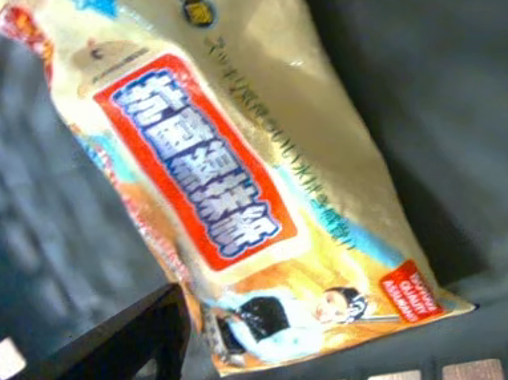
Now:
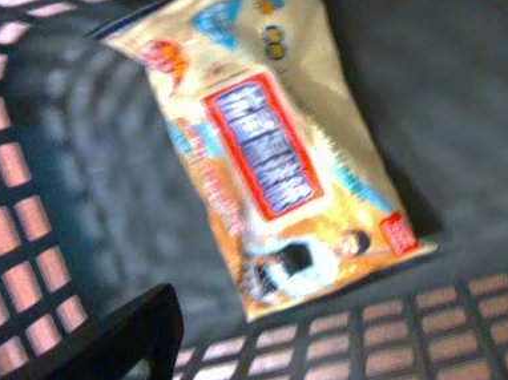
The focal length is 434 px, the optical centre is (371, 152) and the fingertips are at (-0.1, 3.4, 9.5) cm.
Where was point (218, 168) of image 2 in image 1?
[138, 195]
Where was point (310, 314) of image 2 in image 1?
[296, 378]
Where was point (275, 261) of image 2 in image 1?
[237, 317]
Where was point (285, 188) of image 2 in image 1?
[239, 221]
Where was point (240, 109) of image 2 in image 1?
[154, 110]
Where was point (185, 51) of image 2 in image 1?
[41, 23]
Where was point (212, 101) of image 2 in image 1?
[110, 99]
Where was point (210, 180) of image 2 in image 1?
[133, 210]
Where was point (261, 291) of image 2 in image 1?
[226, 350]
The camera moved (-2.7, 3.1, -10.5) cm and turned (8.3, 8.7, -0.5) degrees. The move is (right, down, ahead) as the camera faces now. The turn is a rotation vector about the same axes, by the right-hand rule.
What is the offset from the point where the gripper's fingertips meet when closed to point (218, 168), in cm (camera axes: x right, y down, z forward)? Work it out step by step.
Same point in image 1: (138, 195)
Lens distortion: small
With the camera's turn undone = (138, 195) rotated by (-8.3, -8.7, 0.5) degrees = (36, 265)
Disparity in x = 36 - 218 = -182 px
Pixels from centre = 36 - 371 = -335 px
Depth = (focal length * move right - pixels from centre * move ahead) / disparity = (434 * (-2.7) - (-335) * (-10.5)) / (-182) = (-1171.8 - 3517.5) / (-182) = -4689.3 / (-182) = 25.8 cm
Right of the camera = (x - centre x) * depth / focal length = (218 - 371) * 25.8 / 434 = -9.1 cm
Down from the camera = (y - centre y) * depth / focal length = (168 - 152) * 25.8 / 434 = 1.0 cm
Offset = (right, down, depth) - fingertips = (-9.1, 1.0, 25.8) - (-0.1, 3.4, 9.5) = (-9.0, -2.4, 16.3) cm
Is that point where the fingertips would close? no
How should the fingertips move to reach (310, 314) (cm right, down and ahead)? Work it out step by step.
Same point in image 1: (296, 378)
Lens distortion: small
With the camera's turn undone = (296, 378) rotated by (-8.3, -8.7, 0.5) degrees = (212, 476)
Disparity in y = 476 - 314 = 162 px
Pixels from centre = 476 - 152 = 324 px
Depth = (focal length * move down - pixels from centre * move ahead) / disparity = (434 * 3.1 - 324 * (-10.5)) / 162 = (1345.4 - (-3402)) / 162 = 4747.4 / 162 = 29.3 cm
Right of the camera = (x - centre x) * depth / focal length = (310 - 371) * 29.3 / 434 = -4.1 cm
Down from the camera = (y - centre y) * depth / focal length = (314 - 152) * 29.3 / 434 = 10.9 cm
Offset = (right, down, depth) - fingertips = (-4.1, 10.9, 29.3) - (-0.1, 3.4, 9.5) = (-4.0, 7.5, 19.8) cm
Is that point where the fingertips would close? no
